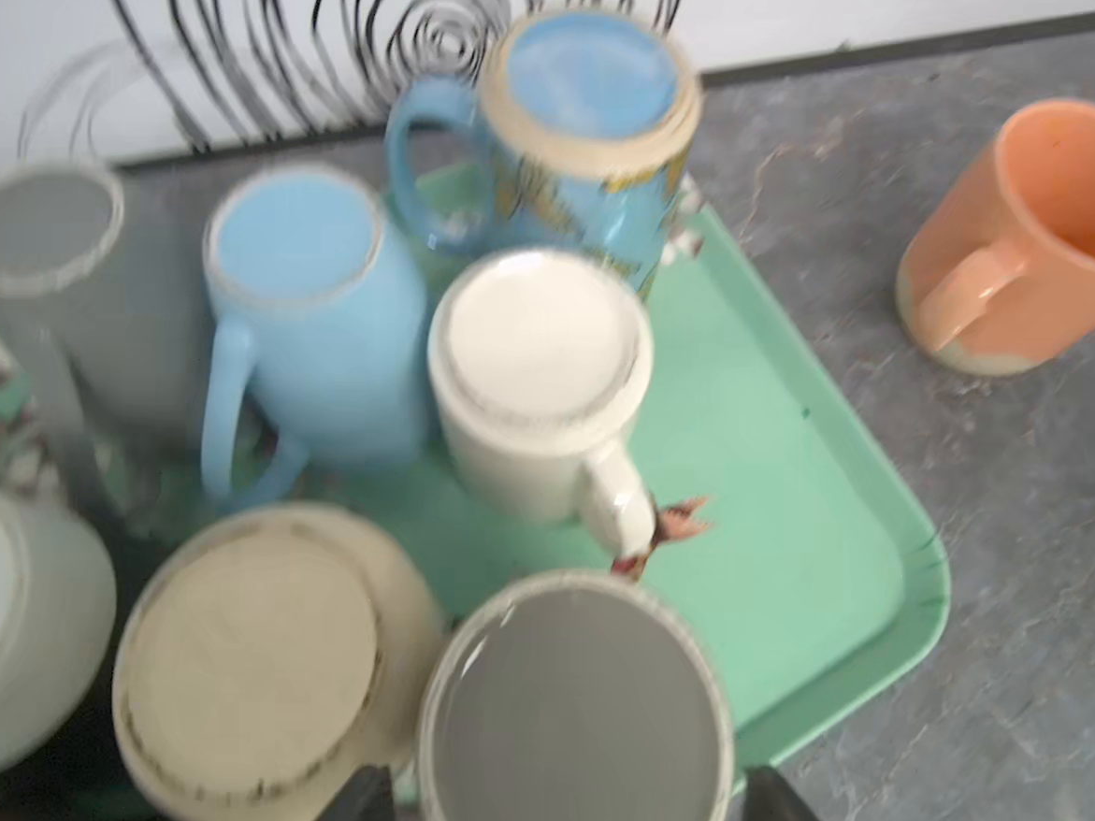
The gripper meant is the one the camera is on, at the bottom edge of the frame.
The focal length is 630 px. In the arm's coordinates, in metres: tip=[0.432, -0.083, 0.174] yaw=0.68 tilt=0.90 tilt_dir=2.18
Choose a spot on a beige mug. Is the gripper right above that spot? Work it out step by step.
Beige mug: pixel (259, 660)
Going straight down, the gripper lands at: (539, 778)
Offset right in the image ≈ -0.074 m
Offset up in the image ≈ 0.026 m
Image right, in the arm's axes = (cos(yaw), sin(yaw)) = (cos(0.68), sin(0.68)) = (0.778, 0.629)
Image up, in the arm's axes = (-sin(yaw), cos(yaw)) = (-0.629, 0.778)
Move = offset right · image right + offset up · image up = -0.074 · (0.778, 0.629) + 0.026 · (-0.629, 0.778) = (-0.074, -0.026) m
Goal = tip + move = (0.432, -0.083) + (-0.074, -0.026) = (0.358, -0.109) m
Length of the move = √((-0.074)² + (-0.026)²) = 0.078 m
Lined up (within 0.02 m)? 0.078 ≥ 0.02, so no
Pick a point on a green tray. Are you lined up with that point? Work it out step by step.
Green tray: pixel (795, 466)
Going straight down, the gripper lands at: (539, 778)
Offset right in the image ≈ 0.129 m
Offset up in the image ≈ 0.120 m
Image right, in the arm's axes = (cos(yaw), sin(yaw)) = (cos(0.68), sin(0.68)) = (0.778, 0.629)
Image up, in the arm's axes = (-sin(yaw), cos(yaw)) = (-0.629, 0.778)
Move = offset right · image right + offset up · image up = 0.129 · (0.778, 0.629) + 0.120 · (-0.629, 0.778) = (0.025, 0.175) m
Goal = tip + move = (0.432, -0.083) + (0.025, 0.175) = (0.457, 0.092) m
Length of the move = √(0.025² + 0.175²) = 0.177 m
Lined up (within 0.02 m)? 0.177 ≥ 0.02, so no
